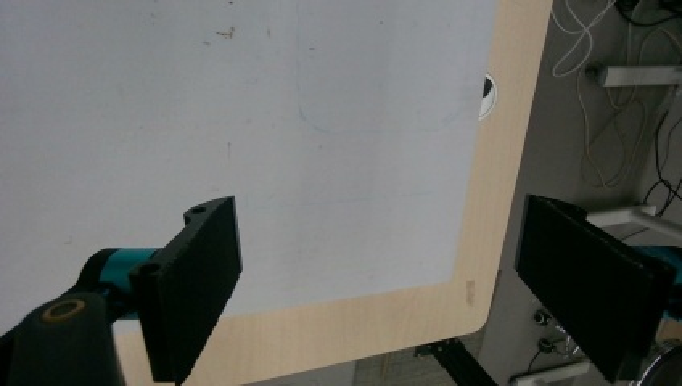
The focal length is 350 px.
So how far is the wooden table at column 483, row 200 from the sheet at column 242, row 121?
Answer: Just about 12 in.
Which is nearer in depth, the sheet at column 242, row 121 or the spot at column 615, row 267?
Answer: The spot at column 615, row 267 is nearer.
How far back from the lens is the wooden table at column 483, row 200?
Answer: Close to 18 in.
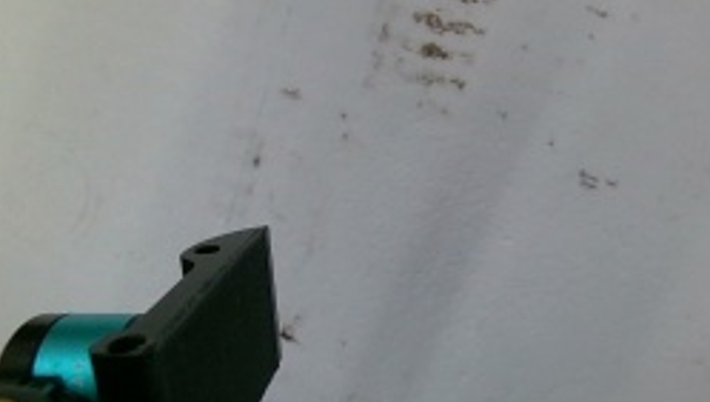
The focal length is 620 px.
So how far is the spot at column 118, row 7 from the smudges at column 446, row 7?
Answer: Just about 5 in.
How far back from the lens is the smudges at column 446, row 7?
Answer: Close to 10 in.
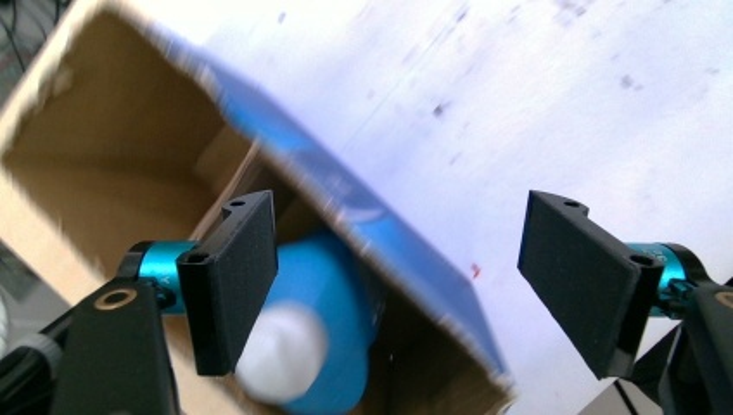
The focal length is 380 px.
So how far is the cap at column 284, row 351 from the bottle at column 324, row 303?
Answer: Just about 1 in.
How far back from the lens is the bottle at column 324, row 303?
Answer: Close to 6 in.
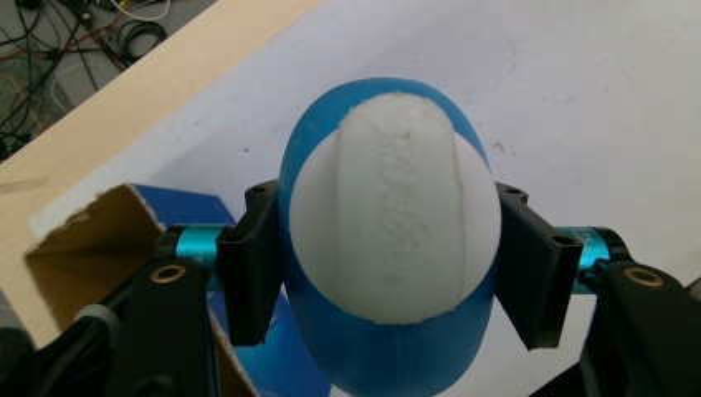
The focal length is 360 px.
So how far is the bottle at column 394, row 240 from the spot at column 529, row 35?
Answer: Just about 17 in.
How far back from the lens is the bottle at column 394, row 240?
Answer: Close to 3 in.
